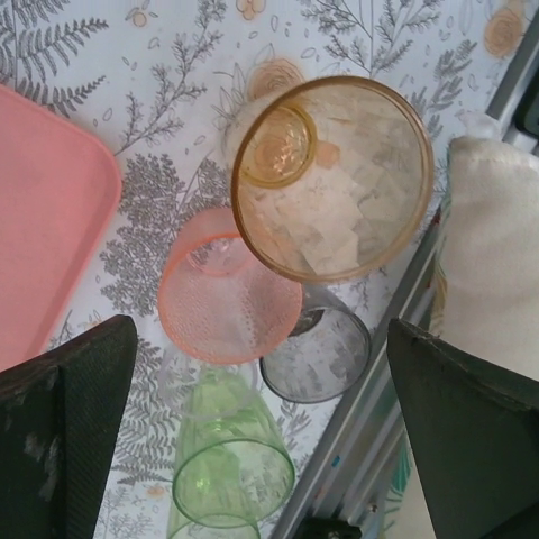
- Imagine arms parked at each side of the frame. Which arm, right or left, would need to stretch more to reach the salmon-pink rectangular tray located at (11, 191)? Format: JSON
- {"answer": "right"}
- Swinging the camera right or left: which one points it more at the salmon-pink rectangular tray located at (11, 191)? Format: JSON
- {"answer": "left"}
